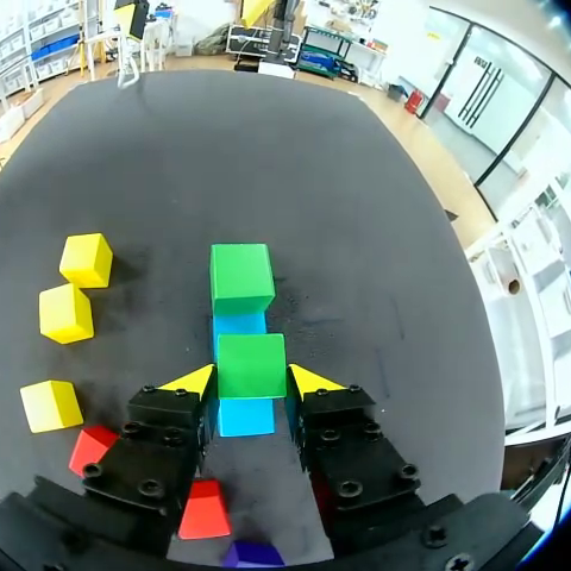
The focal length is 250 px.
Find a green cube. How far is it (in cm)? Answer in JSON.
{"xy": [251, 368], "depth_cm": 10.2}
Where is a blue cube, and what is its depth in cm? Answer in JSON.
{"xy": [244, 416], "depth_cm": 11.9}
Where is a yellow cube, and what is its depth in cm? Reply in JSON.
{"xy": [88, 256], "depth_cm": 14.1}
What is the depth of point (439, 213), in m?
0.296
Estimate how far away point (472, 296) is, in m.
0.234
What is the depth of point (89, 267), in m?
0.139
